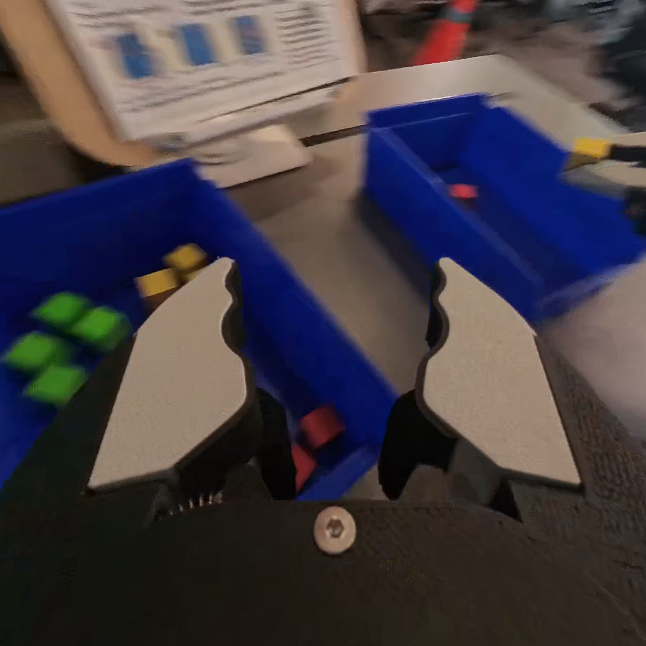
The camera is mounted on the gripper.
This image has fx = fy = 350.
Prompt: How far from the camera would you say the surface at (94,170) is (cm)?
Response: ~43.1cm.

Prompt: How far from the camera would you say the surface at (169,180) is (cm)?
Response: ~31.4cm.

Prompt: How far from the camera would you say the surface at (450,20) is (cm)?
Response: ~166.2cm.

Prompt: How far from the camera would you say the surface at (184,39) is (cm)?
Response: ~29.8cm.

